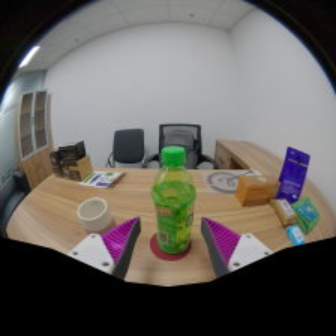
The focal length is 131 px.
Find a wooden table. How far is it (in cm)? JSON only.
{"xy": [60, 207], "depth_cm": 31.5}
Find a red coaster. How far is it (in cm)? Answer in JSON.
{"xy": [170, 257], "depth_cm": 21.5}
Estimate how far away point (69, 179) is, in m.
0.494
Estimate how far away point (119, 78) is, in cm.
127.6
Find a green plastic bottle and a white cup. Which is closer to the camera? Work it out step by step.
Green plastic bottle: pixel (173, 200), depth ≈ 15.1 cm
White cup: pixel (95, 212), depth ≈ 26.9 cm
Compare the depths: 15.1 < 26.9
Answer: green plastic bottle
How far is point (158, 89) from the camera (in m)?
1.338
